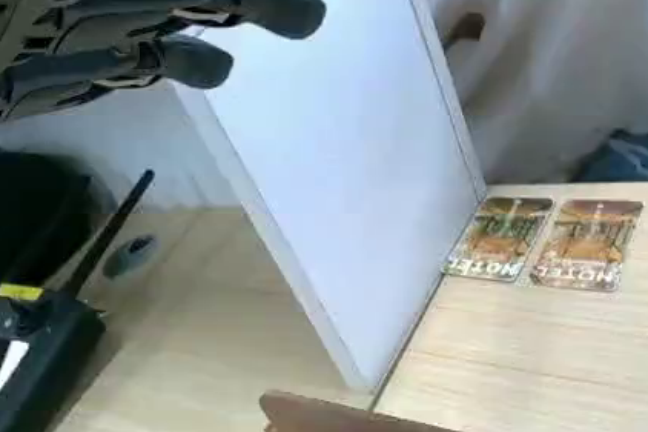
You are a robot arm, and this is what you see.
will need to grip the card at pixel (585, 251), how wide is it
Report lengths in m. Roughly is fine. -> 0.05 metres wide.
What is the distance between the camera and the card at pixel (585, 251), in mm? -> About 427 millimetres from the camera.
